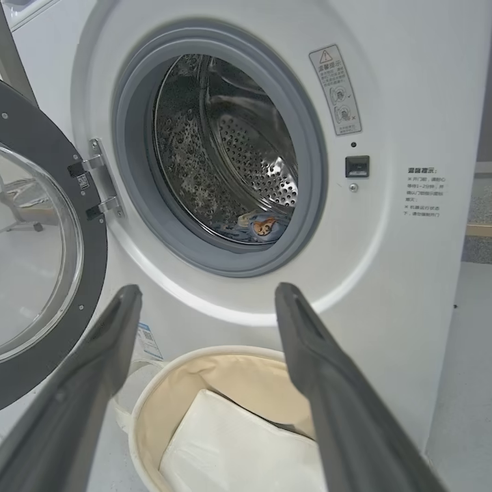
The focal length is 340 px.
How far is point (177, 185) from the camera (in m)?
0.63
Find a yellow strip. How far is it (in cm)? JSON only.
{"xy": [491, 233], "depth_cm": 84.1}
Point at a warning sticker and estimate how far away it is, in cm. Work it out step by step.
Location: (327, 60)
Edges: (323, 48), (352, 132)
Size in pixels = √((352 - 323)² + (132 - 48)²) = 89 px
Real size ≈ 8.4 cm
Distance = focal length · real size / size in pixels = 340 · 8.4 / 89 = 32.1 cm
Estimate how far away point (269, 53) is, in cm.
34.3
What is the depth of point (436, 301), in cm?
34.8
